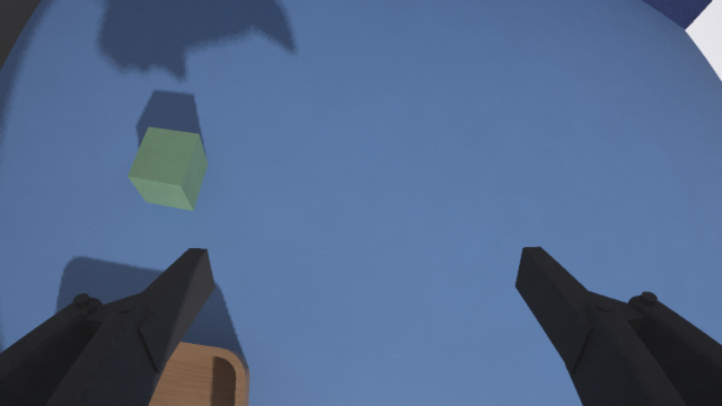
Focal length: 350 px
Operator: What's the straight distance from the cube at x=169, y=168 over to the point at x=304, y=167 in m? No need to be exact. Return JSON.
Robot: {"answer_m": 0.10}
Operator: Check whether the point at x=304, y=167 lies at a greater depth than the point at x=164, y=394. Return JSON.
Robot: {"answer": true}
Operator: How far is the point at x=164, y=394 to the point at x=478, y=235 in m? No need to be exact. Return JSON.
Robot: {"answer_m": 0.24}
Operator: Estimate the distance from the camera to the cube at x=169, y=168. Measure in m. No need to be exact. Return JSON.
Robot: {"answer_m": 0.19}
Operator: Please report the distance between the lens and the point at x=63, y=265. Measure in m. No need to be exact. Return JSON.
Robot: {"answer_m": 0.18}
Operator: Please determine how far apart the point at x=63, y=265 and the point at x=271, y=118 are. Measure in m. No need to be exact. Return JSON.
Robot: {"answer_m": 0.19}
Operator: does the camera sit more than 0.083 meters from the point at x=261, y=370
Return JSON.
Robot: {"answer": true}
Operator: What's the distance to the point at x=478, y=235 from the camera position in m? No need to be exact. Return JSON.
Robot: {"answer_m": 0.26}
